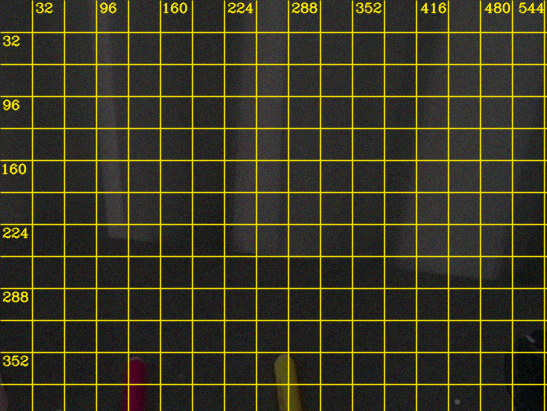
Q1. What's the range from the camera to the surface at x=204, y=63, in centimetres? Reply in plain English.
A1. The depth of the surface at x=204, y=63 is 60.1 cm.

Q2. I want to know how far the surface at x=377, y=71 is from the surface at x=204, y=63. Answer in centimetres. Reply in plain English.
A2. The vector from the surface at x=377, y=71 to the surface at x=204, y=63 has a length of 15.4 cm.

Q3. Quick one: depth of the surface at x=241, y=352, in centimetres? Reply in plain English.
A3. The range from the camera to the surface at x=241, y=352 is 53.2 cm.

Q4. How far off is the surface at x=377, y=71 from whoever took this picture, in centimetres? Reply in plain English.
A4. The depth of the surface at x=377, y=71 is 59.0 cm.

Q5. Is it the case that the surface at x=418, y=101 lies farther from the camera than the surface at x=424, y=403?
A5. Yep.

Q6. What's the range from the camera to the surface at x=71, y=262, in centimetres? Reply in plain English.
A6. The surface at x=71, y=262 lies at roughly 62.5 cm from the camera.

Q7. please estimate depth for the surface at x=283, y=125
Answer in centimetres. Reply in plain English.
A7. The distance from the camera to the surface at x=283, y=125 is 59.0 cm.

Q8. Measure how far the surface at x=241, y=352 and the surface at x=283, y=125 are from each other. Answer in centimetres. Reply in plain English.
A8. Straight-line distance, the surface at x=241, y=352 to the surface at x=283, y=125: 20.2 cm.

